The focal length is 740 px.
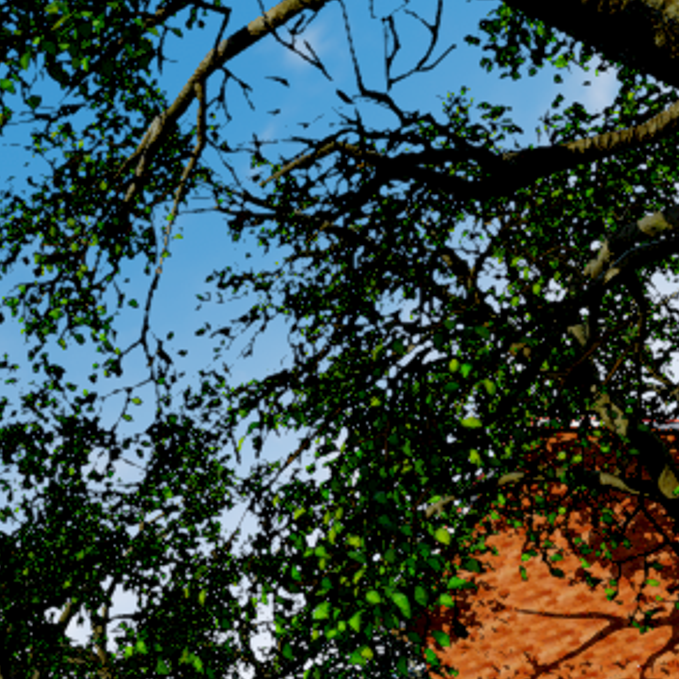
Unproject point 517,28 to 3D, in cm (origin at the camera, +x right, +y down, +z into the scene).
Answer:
(193, -356, 971)

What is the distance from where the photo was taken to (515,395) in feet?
19.5

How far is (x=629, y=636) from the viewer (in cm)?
1782

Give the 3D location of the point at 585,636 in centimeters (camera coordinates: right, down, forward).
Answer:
(552, 705, 1797)

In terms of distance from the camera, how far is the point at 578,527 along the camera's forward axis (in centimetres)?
1902

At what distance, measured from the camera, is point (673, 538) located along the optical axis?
18521 mm

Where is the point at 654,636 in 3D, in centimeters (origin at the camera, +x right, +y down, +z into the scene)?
(691, 686, 1773)

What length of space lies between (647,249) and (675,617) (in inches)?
585

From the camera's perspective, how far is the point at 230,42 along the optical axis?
8237 mm

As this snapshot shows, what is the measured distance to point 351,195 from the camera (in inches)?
194

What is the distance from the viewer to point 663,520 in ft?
61.5

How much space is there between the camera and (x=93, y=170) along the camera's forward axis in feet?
37.2

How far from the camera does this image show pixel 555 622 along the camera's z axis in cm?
1820
